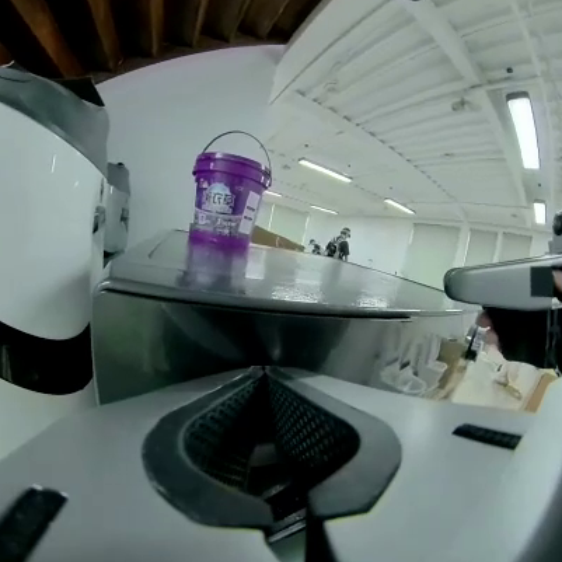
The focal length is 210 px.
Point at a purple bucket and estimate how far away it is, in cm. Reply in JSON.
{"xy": [230, 182], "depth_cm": 37.8}
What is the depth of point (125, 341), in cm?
8.8
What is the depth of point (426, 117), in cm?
175.4
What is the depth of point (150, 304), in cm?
8.9
